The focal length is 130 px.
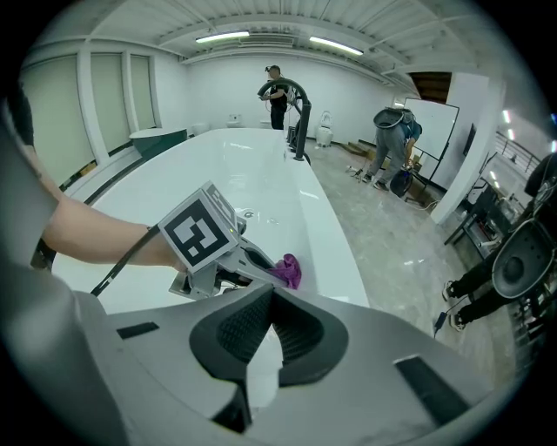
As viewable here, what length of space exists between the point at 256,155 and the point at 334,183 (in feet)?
3.641

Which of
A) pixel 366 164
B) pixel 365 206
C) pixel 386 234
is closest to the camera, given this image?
pixel 386 234

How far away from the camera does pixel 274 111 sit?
1.996m

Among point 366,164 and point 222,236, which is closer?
point 222,236

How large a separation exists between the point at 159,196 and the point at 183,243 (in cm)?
66.1

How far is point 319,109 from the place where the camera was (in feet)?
10.078

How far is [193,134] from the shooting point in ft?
10.848

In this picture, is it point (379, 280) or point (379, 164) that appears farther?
point (379, 164)

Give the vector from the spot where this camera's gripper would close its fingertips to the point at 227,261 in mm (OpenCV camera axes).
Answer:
(-50, -4, 46)

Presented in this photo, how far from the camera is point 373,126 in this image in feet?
10.571

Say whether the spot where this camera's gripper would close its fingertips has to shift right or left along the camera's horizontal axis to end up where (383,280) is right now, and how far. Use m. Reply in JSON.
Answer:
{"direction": "right", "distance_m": 0.748}

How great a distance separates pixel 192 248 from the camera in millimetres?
116

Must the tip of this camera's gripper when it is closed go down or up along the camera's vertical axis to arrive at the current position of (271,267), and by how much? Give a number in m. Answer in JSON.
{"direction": "down", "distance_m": 0.030}

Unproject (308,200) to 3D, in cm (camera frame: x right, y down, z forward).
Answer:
(7.3, -4.5, 27.6)

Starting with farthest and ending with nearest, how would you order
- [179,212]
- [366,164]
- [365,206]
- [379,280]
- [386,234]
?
1. [366,164]
2. [365,206]
3. [386,234]
4. [379,280]
5. [179,212]

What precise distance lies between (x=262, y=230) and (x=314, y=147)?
10.633 ft

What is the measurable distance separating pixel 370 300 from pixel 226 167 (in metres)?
1.535

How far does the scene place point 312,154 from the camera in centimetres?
258.7

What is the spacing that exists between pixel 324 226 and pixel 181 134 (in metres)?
2.612

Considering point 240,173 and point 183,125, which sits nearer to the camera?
point 240,173

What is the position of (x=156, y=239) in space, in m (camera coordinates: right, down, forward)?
(-0.160, 0.024, 0.142)

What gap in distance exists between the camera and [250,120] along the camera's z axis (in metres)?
3.331

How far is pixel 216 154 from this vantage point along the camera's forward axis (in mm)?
1048

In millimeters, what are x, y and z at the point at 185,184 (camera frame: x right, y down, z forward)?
(-559, -235, 725)

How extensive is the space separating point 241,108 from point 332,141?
3.010 m

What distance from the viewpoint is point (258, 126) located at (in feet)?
11.349

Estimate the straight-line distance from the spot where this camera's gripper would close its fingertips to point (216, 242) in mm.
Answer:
61
